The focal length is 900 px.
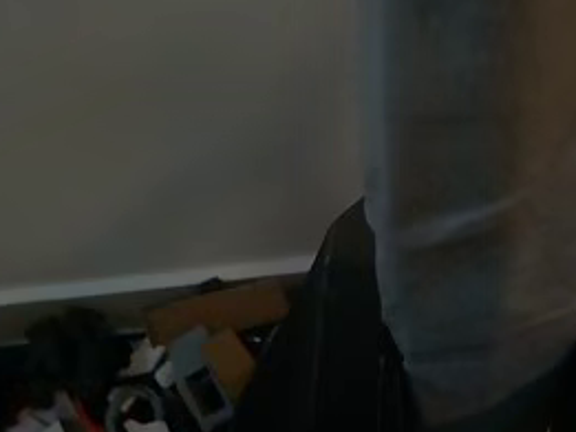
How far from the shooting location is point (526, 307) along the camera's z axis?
68 millimetres

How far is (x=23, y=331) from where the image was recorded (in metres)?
1.10

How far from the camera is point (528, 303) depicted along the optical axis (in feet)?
0.22

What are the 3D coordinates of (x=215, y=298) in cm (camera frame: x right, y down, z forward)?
(-7.7, 8.9, 102.4)

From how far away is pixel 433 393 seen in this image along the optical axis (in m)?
0.08

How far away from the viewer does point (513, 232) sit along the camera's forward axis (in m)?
0.06

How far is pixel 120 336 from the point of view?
1095 millimetres

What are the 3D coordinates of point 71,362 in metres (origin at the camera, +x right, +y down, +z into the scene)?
(-0.235, 0.160, 1.060)

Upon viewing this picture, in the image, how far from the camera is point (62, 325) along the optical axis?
106.8 centimetres

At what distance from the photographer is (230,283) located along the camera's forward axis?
1043 mm

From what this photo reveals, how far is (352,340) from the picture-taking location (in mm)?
72

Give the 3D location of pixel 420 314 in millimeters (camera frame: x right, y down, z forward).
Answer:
(10, 8, 70)
